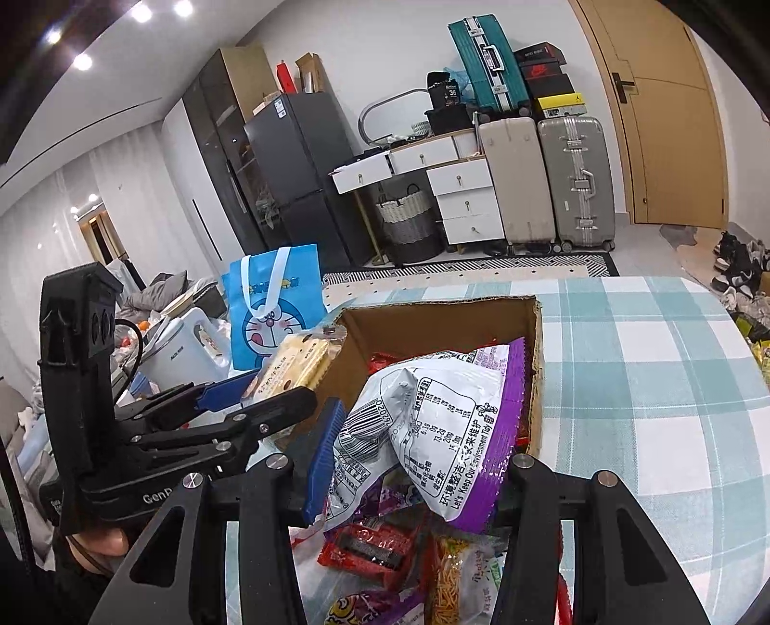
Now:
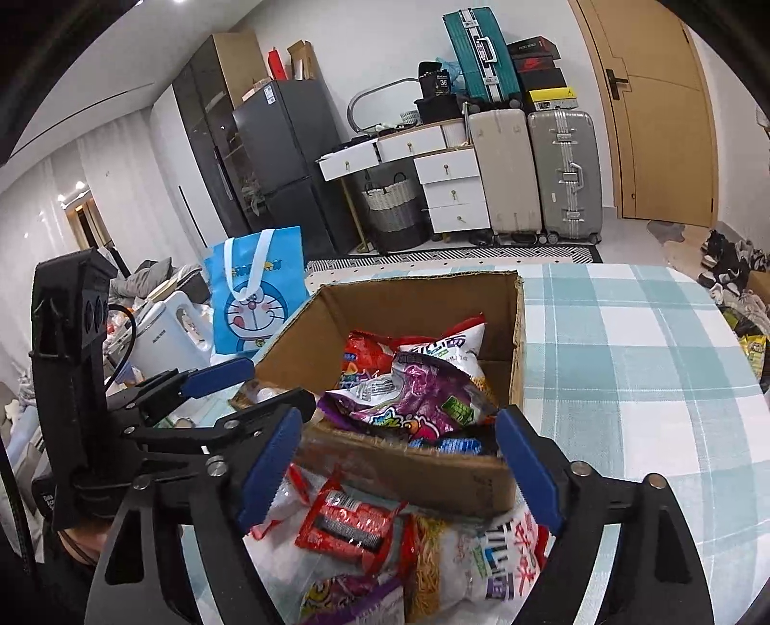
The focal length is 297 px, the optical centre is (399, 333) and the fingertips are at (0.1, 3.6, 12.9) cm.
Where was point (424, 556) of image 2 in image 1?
[444, 574]
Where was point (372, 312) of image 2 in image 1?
[394, 335]
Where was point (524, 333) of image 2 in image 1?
[542, 359]
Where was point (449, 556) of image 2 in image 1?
[468, 574]
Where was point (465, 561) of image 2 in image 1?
[483, 578]
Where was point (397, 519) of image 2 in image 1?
[419, 539]
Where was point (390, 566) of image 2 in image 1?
[411, 583]
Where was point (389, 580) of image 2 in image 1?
[410, 596]
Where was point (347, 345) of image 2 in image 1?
[369, 368]
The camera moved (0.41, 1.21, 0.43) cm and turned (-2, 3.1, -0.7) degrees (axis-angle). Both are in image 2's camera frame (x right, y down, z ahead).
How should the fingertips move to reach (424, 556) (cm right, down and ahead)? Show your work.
Same point in image 1: (444, 574)
Lens distortion: too large to triangulate
Estimated depth ≈ 12.8 cm
Right of the camera ≈ 1.4 cm
Down from the camera ≈ 12.2 cm
From the fingertips = (right, down, depth) − fingertips = (1.4, 12.2, 12.8) − (0.1, 3.6, 12.9) = (1.3, 8.6, -0.1) cm
Is that point where the fingertips would close? no
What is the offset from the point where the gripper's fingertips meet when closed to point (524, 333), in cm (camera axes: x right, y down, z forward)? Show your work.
Same point in image 1: (542, 359)
Lens distortion: too large to triangulate
Estimated depth ≈ 16.4 cm
Right of the camera ≈ 7.4 cm
Down from the camera ≈ 0.0 cm
From the fingertips = (right, down, depth) − fingertips = (7.4, 0.0, 16.4) − (0.1, 3.6, 12.9) = (7.3, -3.6, 3.5) cm
Is that point where the fingertips would close? no
